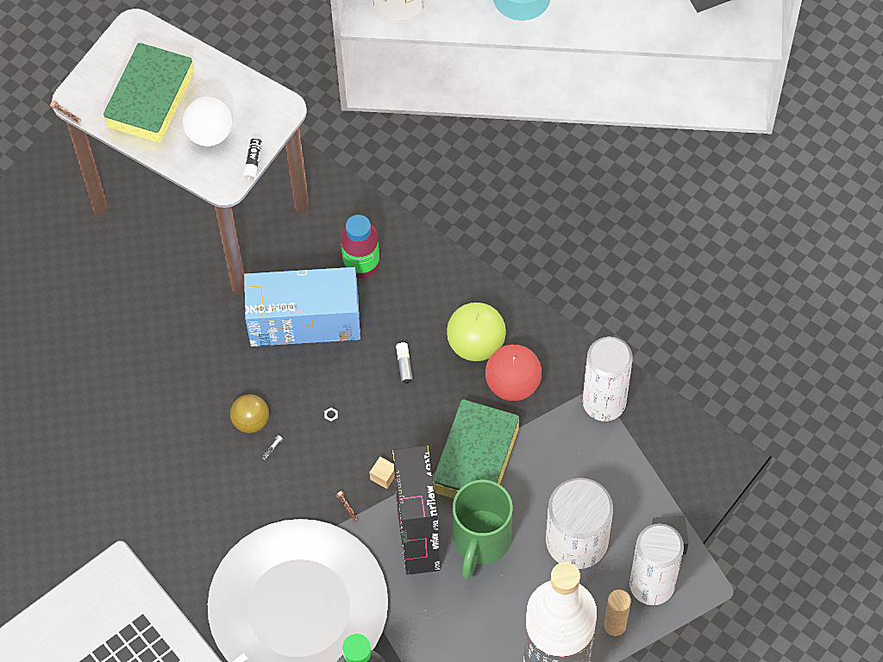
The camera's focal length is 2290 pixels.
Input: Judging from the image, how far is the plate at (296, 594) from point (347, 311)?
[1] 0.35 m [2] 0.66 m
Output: 1
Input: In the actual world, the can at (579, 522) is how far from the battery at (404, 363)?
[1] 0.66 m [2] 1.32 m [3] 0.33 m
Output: 3
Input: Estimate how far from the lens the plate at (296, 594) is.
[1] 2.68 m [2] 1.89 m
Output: 1
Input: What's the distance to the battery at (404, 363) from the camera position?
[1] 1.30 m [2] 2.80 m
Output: 2
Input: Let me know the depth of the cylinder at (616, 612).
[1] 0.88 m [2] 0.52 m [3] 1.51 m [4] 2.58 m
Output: 4
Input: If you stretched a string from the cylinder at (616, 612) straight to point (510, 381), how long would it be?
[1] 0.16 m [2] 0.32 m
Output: 2
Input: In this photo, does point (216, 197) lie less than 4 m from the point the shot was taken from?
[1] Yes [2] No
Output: 1
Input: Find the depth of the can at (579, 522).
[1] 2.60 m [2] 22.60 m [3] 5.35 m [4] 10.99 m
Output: 1
